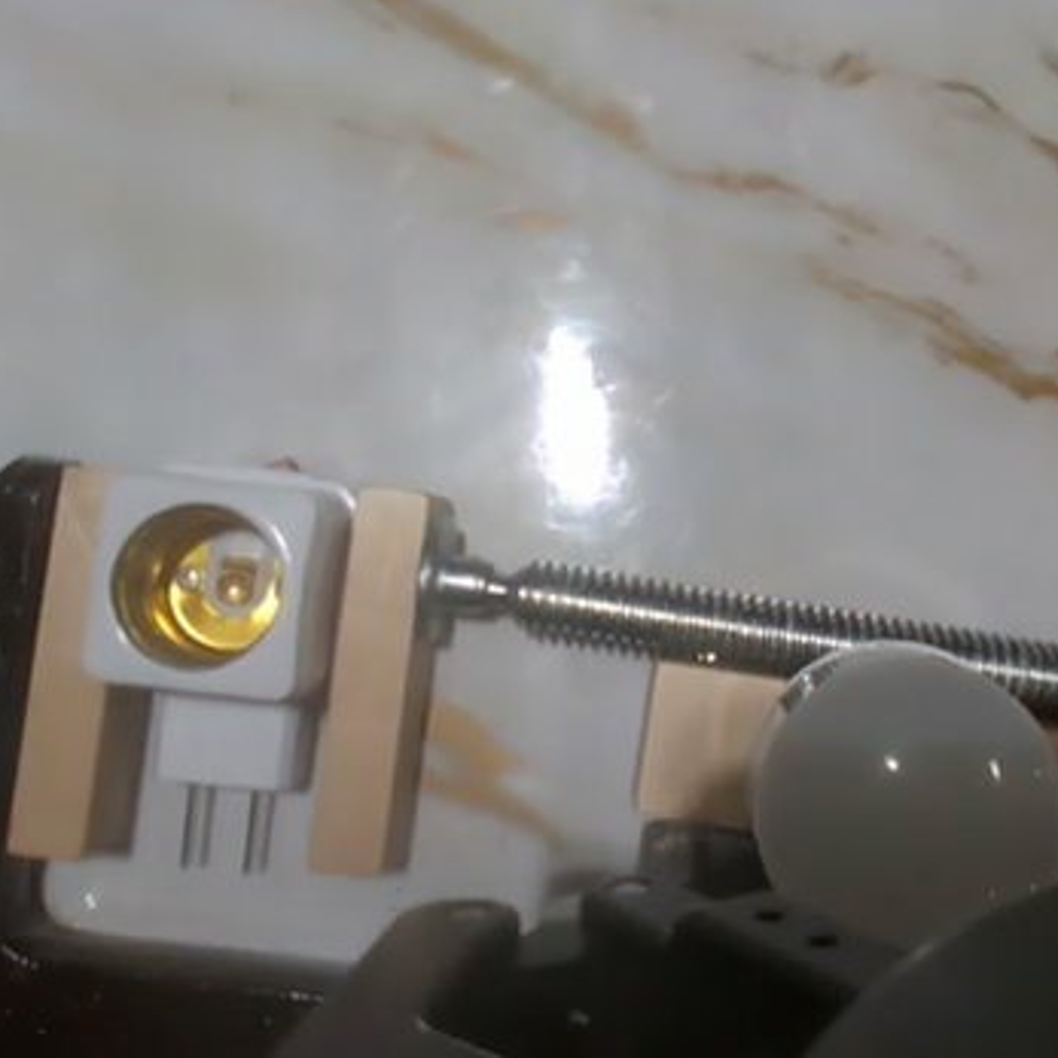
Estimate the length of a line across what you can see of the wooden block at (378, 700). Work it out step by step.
Actual size ~ 7.5 cm
Edge pixels: (355, 875), (406, 491)
Size in pixels = sqrt((406 - 355)**2 + (875 - 491)**2) = 387 px
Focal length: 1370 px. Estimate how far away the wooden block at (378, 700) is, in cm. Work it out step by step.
Distance from the camera = focal length * actual size / size in pixels = 1370 * 7.5 / 387 = 26.6 cm
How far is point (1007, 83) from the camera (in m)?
0.31
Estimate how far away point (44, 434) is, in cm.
29.3
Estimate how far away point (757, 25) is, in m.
0.30
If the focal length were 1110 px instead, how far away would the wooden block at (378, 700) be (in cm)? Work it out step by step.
Distance from the camera = focal length * actual size / size in pixels = 1110 * 7.5 / 387 = 21.5 cm
